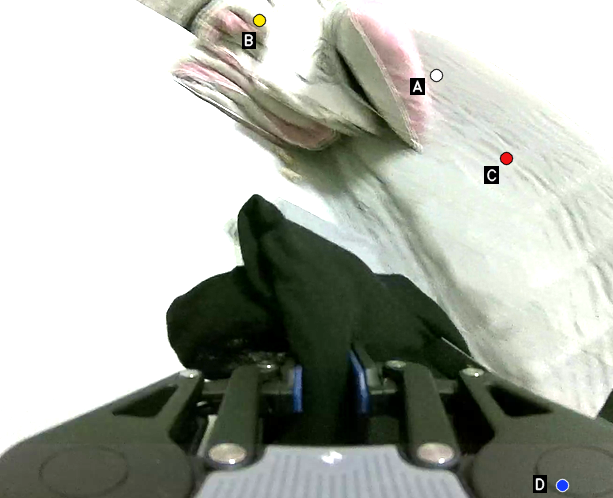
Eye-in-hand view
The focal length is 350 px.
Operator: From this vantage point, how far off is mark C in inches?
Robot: about 28.9 inches
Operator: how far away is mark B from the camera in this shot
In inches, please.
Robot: about 29.8 inches
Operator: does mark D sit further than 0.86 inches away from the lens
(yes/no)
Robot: yes
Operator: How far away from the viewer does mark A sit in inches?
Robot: about 38.8 inches
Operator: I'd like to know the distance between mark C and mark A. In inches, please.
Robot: about 16.9 inches
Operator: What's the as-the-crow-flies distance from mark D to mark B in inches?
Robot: about 38.1 inches
